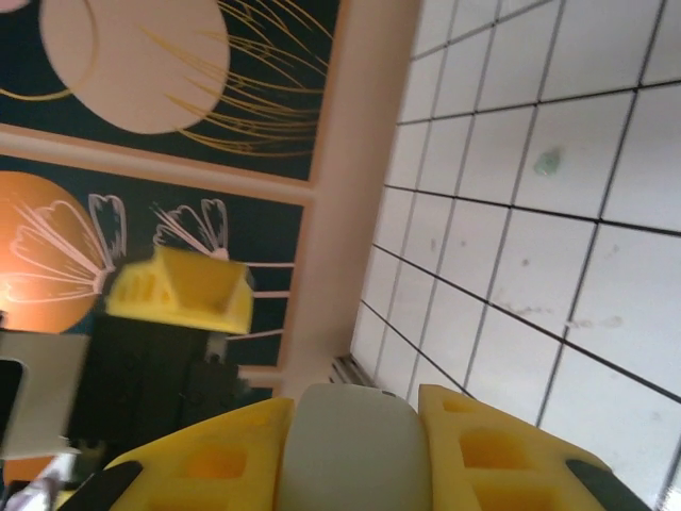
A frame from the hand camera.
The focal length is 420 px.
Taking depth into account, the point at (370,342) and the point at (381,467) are 63 centimetres apart.
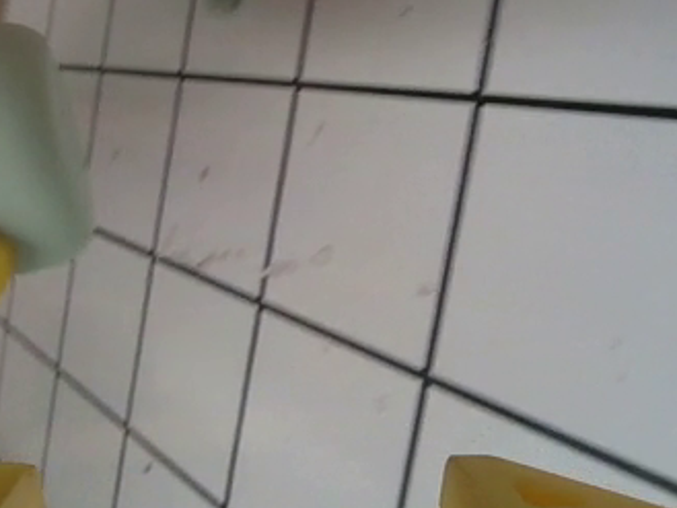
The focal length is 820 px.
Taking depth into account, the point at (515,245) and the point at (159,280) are 22 centimetres apart.
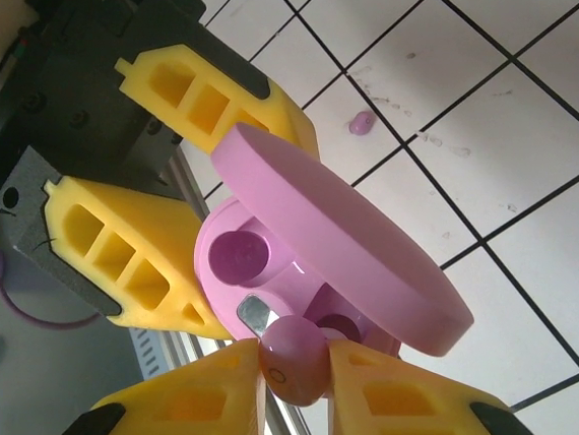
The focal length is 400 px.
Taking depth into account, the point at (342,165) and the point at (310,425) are 22 centimetres apart.
